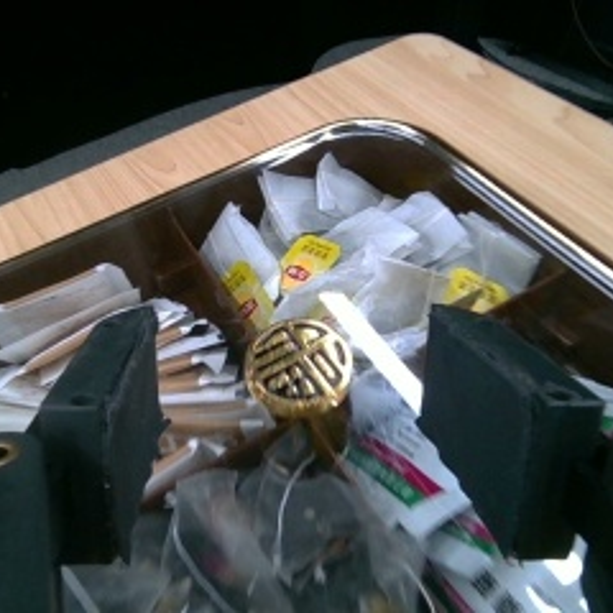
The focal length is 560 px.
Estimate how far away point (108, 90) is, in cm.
115.2
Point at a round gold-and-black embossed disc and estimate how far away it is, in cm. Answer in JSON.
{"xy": [300, 361], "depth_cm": 16.8}
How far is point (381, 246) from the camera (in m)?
0.234
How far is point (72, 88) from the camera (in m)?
1.117
